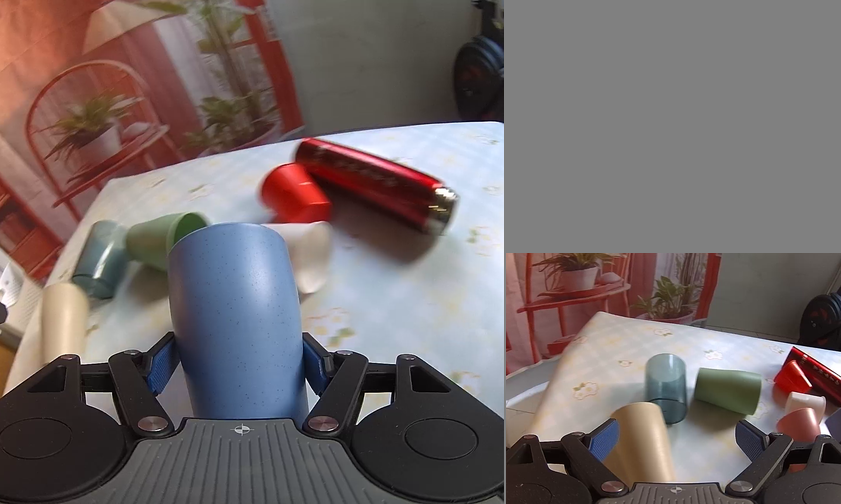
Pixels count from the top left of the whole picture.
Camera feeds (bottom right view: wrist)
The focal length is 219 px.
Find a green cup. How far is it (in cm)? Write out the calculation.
Location: (727, 391)
Edges: (695, 383), (760, 396)
Size in the image = √((760 - 695)² + (396 - 383)²) = 66 px
True size ≈ 10.2 cm
Distance = focal length × true size / size in the image = 219 × 10.2 / 66 = 33.8 cm
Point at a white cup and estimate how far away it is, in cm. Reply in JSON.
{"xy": [805, 401], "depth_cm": 33.1}
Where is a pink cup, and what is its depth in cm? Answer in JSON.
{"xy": [799, 424], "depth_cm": 28.1}
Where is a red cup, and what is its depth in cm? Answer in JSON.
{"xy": [792, 376], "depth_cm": 38.9}
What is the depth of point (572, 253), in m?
0.60
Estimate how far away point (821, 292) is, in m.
1.33
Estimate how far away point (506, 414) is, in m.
0.77
